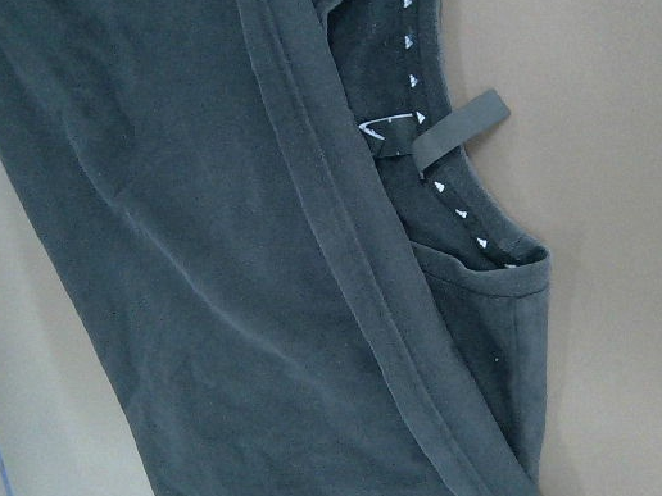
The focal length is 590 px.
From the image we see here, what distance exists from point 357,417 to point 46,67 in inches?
13.14

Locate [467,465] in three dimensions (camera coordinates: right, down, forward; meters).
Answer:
(0.077, 0.123, 0.331)

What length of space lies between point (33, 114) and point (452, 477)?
1.297 ft

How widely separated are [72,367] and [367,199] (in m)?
0.33

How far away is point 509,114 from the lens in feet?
0.98

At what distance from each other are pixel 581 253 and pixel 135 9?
1.033 ft

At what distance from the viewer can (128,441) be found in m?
0.49

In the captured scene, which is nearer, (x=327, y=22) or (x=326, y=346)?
(x=327, y=22)

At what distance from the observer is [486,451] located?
328mm

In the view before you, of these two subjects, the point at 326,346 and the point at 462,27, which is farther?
the point at 326,346

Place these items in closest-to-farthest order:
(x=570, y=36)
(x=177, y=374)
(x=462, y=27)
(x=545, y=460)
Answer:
1. (x=570, y=36)
2. (x=462, y=27)
3. (x=545, y=460)
4. (x=177, y=374)

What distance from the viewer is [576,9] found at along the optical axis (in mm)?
277

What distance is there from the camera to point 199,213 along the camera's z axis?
0.40m

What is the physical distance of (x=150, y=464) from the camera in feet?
1.55

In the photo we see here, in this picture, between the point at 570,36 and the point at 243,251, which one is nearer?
the point at 570,36

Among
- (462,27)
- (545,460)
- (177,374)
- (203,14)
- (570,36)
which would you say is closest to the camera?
(570,36)

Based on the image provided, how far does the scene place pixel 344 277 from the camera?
1.095ft

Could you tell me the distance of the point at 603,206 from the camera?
0.29 m

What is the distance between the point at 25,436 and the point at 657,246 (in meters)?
0.56

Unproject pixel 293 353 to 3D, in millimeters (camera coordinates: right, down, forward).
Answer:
(-24, 68, 381)

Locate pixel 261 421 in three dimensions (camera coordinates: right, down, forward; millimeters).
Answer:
(-49, 121, 411)

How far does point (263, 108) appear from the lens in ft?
1.17

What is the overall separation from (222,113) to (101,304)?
19.3 centimetres
